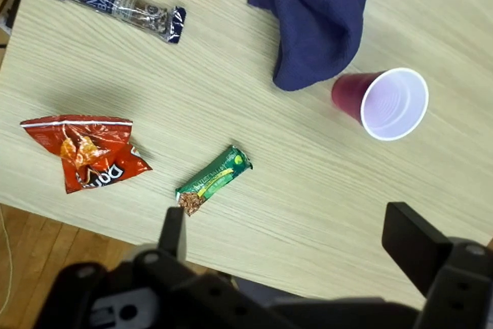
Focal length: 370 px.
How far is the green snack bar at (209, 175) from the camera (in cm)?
58.3
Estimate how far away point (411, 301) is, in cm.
75.9
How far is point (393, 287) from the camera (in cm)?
73.7
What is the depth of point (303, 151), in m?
0.60
